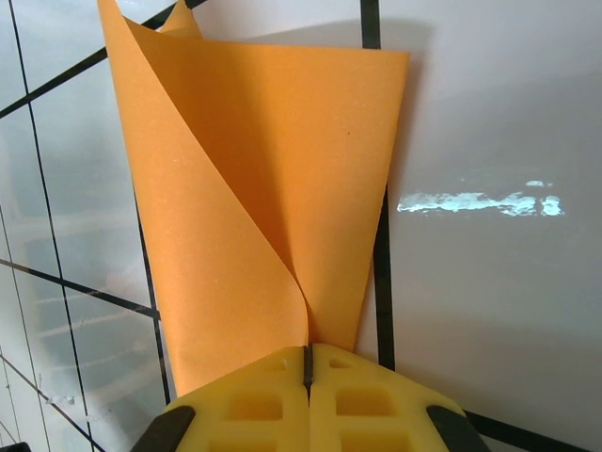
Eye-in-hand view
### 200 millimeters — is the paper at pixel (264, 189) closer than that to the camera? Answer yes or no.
yes

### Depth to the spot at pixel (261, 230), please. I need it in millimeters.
~92 millimeters

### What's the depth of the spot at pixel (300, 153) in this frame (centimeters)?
~8.3 centimeters

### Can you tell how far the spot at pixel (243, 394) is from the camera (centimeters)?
~7.0 centimeters

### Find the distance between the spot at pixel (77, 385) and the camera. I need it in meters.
~0.224 meters

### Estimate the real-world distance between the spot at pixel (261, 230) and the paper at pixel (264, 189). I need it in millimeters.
~10 millimeters

